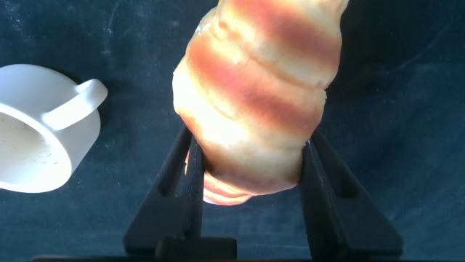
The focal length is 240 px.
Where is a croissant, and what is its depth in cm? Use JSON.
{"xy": [256, 71], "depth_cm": 8.8}
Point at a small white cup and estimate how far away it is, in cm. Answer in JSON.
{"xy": [49, 113], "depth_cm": 9.3}
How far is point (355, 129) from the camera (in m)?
0.138
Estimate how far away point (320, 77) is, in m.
0.092
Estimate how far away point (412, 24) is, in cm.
10.3
